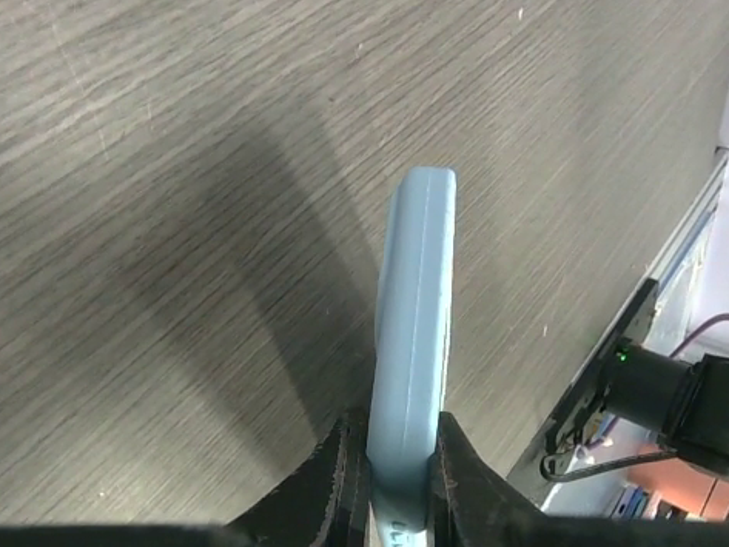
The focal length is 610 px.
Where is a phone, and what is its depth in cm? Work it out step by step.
Location: (416, 339)
Edge pixels: (375, 376), (445, 381)
Apparent span = sqrt((445 - 375)^2 + (381 - 376)^2) = 70 px
Physical span ≈ 1.3 cm
Distance from the camera = focal length * physical span / apparent span = 610 * 1.3 / 70 = 11.3 cm
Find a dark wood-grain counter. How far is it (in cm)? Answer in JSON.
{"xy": [116, 201], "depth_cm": 13.1}
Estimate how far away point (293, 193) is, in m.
0.17
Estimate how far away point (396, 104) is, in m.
0.19
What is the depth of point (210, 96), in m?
0.14
